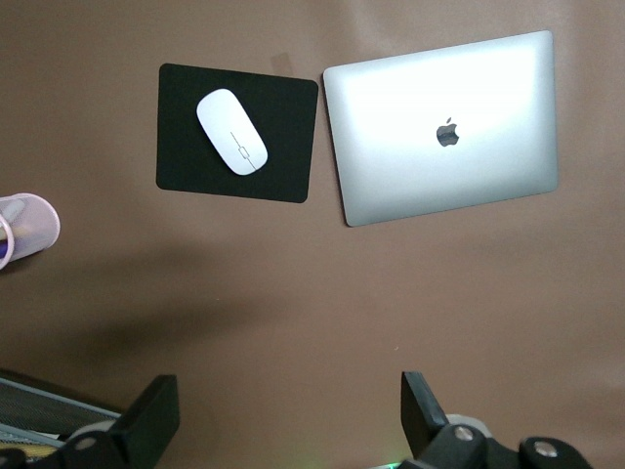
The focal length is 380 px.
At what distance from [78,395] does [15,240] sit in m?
0.275

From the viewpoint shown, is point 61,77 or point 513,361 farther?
point 513,361

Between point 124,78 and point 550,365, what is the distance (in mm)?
746

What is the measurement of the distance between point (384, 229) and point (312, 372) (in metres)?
0.246

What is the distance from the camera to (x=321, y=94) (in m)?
0.496

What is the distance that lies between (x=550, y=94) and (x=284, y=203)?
38.4 cm

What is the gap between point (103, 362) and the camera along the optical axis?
0.565 metres

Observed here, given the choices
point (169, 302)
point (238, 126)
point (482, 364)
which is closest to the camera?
point (238, 126)

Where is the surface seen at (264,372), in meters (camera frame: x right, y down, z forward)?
(-0.079, 0.205, 0.577)

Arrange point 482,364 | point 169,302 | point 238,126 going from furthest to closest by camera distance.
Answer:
1. point 482,364
2. point 169,302
3. point 238,126

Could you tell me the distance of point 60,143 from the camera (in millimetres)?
497

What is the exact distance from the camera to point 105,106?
48.9 centimetres

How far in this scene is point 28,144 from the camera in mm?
495

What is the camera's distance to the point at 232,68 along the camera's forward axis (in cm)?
48.5

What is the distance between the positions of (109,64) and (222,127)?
0.544 feet

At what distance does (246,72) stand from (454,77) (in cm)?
27.0

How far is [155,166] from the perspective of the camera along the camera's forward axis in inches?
19.98

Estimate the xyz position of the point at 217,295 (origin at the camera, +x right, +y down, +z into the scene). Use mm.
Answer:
(-143, 83, 549)

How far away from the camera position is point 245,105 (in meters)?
0.495

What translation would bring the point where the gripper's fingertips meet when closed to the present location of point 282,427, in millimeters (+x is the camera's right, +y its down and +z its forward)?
(-42, 238, 434)

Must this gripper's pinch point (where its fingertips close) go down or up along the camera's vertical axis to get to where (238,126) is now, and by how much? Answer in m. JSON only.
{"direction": "up", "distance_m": 0.204}

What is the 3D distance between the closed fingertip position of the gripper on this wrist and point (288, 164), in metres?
0.385

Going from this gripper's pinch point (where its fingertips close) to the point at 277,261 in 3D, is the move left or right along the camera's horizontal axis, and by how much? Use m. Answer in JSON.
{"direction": "left", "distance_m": 0.043}

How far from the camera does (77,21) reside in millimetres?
468

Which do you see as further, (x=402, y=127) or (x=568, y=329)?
(x=568, y=329)

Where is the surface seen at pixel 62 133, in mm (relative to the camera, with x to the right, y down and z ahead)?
(-333, -139, 494)
